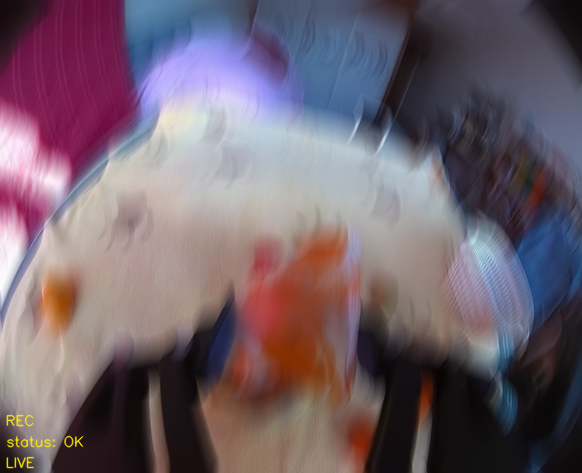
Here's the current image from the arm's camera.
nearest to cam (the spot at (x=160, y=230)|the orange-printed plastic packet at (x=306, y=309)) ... The orange-printed plastic packet at (x=306, y=309)
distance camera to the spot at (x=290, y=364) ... 0.08 m
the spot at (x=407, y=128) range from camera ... 3.76 m
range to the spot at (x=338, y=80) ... 2.87 m
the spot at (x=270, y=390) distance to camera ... 0.13 m
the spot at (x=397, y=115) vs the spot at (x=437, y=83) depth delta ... 1.64 m
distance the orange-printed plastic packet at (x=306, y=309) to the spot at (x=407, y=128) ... 5.00 m
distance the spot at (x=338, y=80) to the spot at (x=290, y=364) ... 3.90 m
